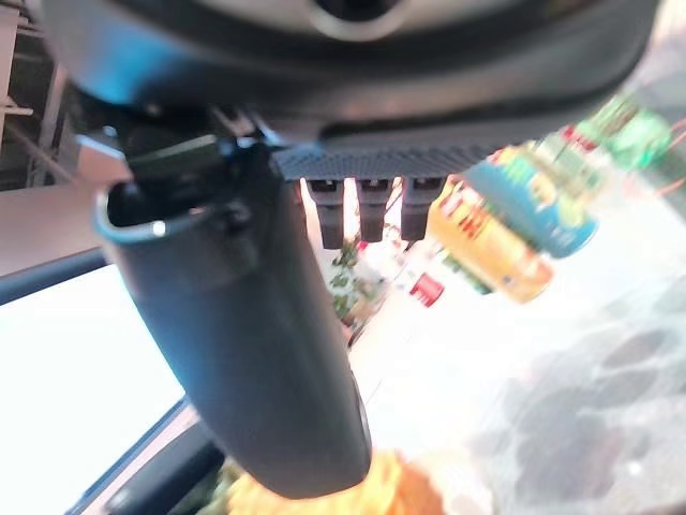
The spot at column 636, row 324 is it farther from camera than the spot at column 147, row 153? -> yes
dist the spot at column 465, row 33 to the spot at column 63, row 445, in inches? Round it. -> 59 in
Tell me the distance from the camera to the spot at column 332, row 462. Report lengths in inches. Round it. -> 4 in
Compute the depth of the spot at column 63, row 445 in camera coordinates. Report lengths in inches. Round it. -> 41 in
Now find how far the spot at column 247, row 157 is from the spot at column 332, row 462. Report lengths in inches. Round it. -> 3 in
